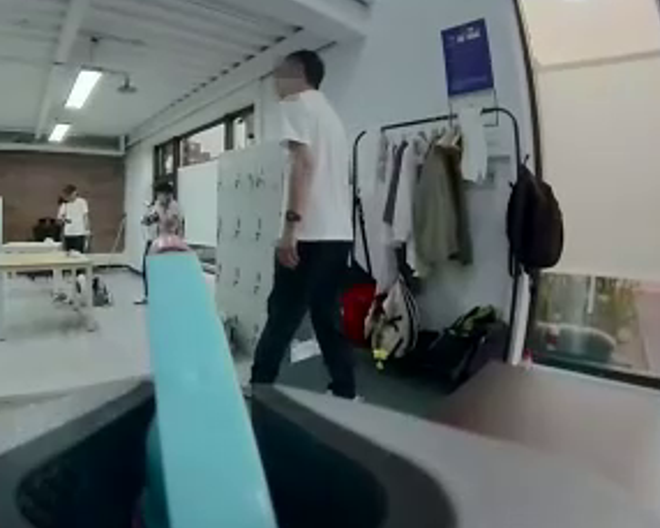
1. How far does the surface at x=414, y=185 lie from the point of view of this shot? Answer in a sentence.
It's about 1.86m away.
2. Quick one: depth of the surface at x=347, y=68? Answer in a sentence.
I'd estimate 2.53m.
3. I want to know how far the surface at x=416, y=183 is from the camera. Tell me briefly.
Roughly 1.85m.
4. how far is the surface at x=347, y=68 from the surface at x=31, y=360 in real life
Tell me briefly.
~3.45m
